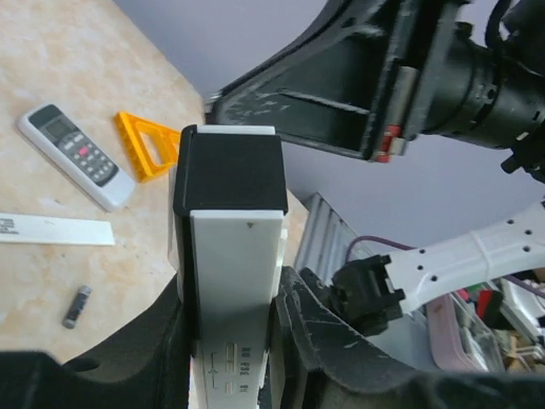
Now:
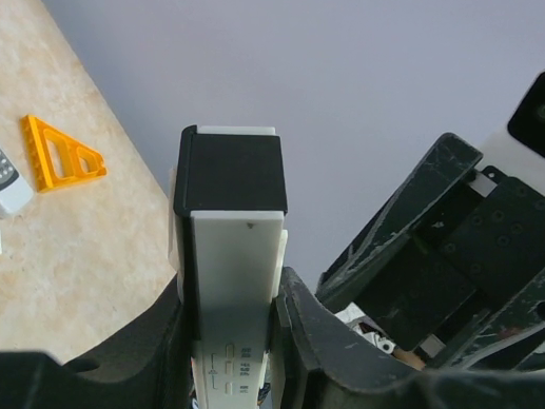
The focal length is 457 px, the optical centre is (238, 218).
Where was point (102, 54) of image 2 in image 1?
[181, 40]
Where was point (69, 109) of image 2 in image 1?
[157, 99]
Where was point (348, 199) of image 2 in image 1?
hidden
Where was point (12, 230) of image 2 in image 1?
[121, 221]
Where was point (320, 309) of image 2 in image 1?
on the gripper
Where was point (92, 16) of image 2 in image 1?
[164, 6]
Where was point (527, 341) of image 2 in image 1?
moved
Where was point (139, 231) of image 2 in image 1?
hidden
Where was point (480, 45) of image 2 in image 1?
out of view
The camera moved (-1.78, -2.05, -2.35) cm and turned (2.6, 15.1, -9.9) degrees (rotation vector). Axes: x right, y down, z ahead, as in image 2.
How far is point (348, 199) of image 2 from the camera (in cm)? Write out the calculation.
In image 1: hidden, so can't triangulate
Estimated depth: about 83.5 cm
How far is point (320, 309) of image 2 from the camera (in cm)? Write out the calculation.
In image 1: it moves with the camera, so can't triangulate
Estimated depth: about 11.7 cm
